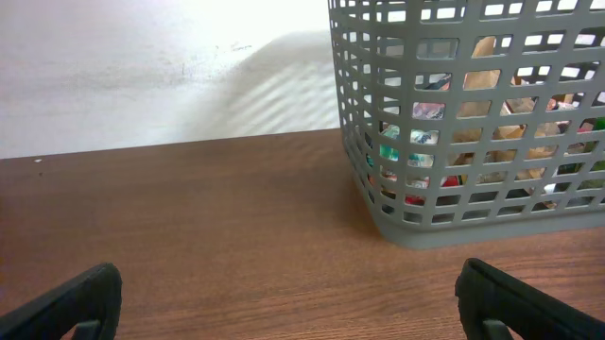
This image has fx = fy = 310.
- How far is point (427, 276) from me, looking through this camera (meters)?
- About 0.304 meters.
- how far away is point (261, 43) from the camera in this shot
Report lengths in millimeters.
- About 531 millimeters.
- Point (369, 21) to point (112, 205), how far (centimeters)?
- About 41.7 centimeters.
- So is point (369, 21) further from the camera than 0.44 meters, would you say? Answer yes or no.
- No.
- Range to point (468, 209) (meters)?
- About 0.289 meters.
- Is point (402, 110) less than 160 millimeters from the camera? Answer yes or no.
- No.
